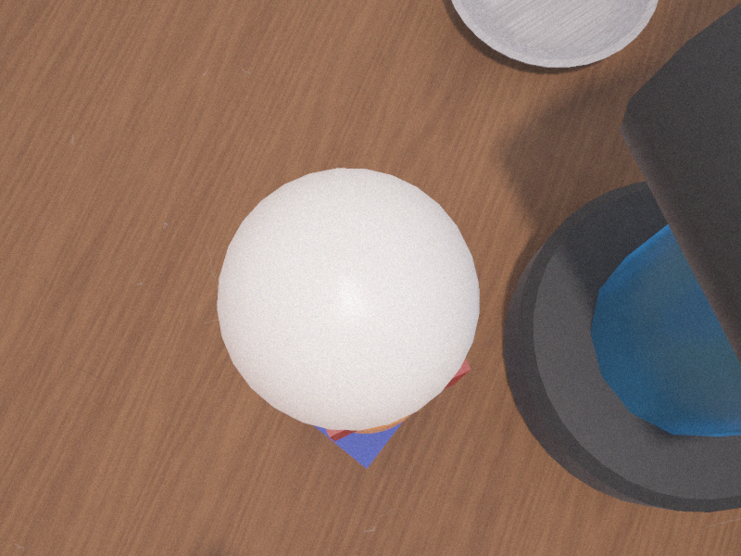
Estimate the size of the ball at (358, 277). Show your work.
True span ~ 4.0 cm
Opposite edges: (290, 415), (406, 182)
Span in pixels = sqrt((406 - 290)**2 + (415 - 182)**2) = 260 px
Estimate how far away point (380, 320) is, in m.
0.112
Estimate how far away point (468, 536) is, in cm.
27.3
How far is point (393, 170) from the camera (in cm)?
30.3
